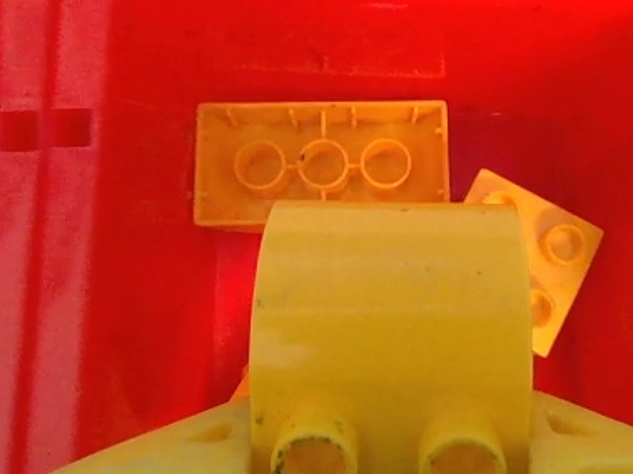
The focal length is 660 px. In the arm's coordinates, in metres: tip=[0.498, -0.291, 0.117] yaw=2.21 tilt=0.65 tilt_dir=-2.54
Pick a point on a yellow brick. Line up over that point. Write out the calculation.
Yellow brick: pixel (391, 307)
Spot straight below the gripper: (389, 431)
Offset right in the image ≈ 0.000 m
Offset up in the image ≈ 0.016 m
Image right, in the arm's axes = (cos(yaw), sin(yaw)) = (cos(2.21), sin(2.21)) = (-0.597, 0.803)
Image up, in the arm's axes = (-sin(yaw), cos(yaw)) = (-0.803, -0.597)
Move = offset right × image right + offset up × image up = 0.000 × (-0.597, 0.803) + 0.016 × (-0.803, -0.597) = (-0.013, -0.010) m
Target = tip + move = (0.498, -0.291) + (-0.013, -0.010) = (0.485, -0.301) m
Length of the move = √((-0.013)² + (-0.010)²) = 0.016 m
Lined up before the move (within 0.02 m)? 0.016 < 0.02, so yes
